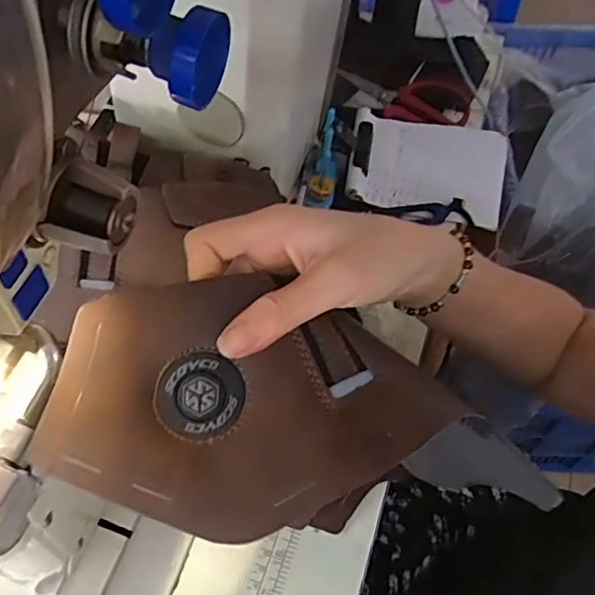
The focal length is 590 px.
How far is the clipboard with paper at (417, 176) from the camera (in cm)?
55.6
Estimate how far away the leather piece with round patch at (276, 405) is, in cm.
25.8
